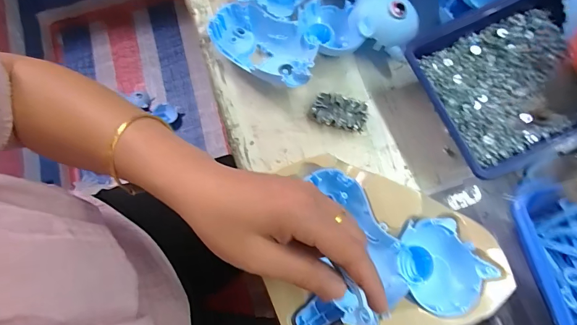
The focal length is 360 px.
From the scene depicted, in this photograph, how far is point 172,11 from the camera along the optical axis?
1268 millimetres

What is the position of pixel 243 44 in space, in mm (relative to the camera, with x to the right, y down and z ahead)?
(-49, -127, 388)

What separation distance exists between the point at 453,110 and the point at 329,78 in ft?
0.416

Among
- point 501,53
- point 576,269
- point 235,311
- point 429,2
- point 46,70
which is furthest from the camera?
point 235,311

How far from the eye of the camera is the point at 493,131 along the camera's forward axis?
0.322m

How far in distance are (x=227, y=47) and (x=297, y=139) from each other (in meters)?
0.126

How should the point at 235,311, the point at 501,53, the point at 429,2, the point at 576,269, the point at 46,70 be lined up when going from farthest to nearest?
the point at 235,311 > the point at 429,2 > the point at 501,53 > the point at 46,70 > the point at 576,269

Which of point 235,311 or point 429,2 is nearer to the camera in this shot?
point 429,2

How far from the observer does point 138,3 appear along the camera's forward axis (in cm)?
126.6

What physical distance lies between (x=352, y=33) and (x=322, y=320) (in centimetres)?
27.1

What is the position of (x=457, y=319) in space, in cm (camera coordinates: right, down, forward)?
(12.6, 11.7, 26.9)

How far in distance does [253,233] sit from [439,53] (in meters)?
0.259

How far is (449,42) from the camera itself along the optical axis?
34.3 cm

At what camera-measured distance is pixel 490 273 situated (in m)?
0.280

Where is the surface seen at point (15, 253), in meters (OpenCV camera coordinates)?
(-0.147, 0.049, 0.194)

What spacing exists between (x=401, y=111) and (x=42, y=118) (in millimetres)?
327

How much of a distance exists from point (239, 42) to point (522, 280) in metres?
0.361

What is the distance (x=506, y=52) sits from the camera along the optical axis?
1.121 ft

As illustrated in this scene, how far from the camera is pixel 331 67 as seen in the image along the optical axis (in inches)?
15.15

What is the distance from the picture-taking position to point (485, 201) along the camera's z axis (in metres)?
0.345

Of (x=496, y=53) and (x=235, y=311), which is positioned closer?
(x=496, y=53)

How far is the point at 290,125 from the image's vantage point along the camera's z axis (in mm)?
368

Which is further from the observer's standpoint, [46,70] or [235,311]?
[235,311]
